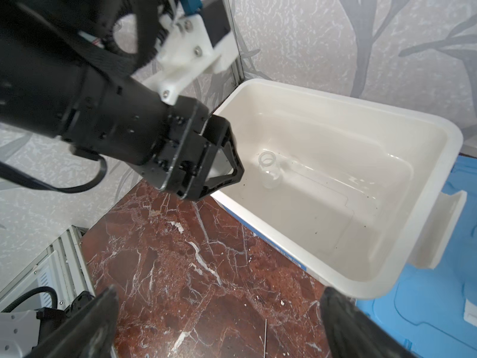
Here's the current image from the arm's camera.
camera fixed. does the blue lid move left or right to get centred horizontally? left
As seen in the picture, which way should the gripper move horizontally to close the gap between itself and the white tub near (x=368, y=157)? right
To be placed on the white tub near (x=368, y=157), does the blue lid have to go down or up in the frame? up
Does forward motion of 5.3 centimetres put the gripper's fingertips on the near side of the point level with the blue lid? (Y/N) Y
